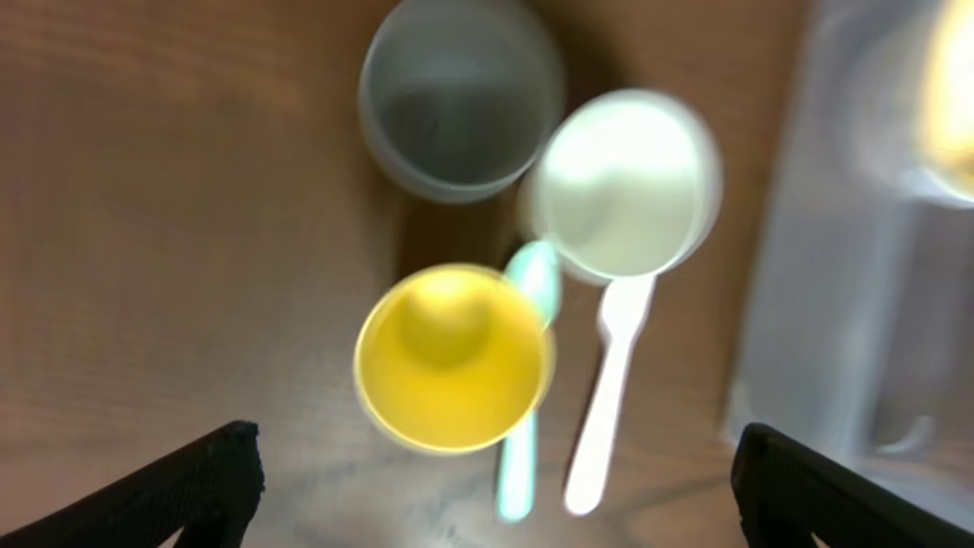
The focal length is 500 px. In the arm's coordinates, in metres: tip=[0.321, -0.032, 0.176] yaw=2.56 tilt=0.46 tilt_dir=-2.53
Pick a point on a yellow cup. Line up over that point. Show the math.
Yellow cup: at (454, 347)
Going straight down, the gripper lands at: (429, 325)
Gap right in the picture ≈ 0.014 m
Gap up in the picture ≈ -0.012 m
Picture right, in the arm's axes = (cos(yaw), sin(yaw)) = (cos(2.56), sin(2.56)) = (-0.836, 0.549)
Picture up, in the arm's axes = (-sin(yaw), cos(yaw)) = (-0.549, -0.836)
Move = gap right * picture right + gap up * picture up = 0.014 * (-0.836, 0.549) + (-0.012) * (-0.549, -0.836) = (-0.005, 0.018) m
Goal = tip + move = (0.321, -0.032) + (-0.005, 0.018) = (0.316, -0.014) m
Distance to move = sqrt((-0.005)^2 + 0.018^2) = 0.019 m
Lined up already (within 0.02 m)? 0.019 < 0.02, so yes
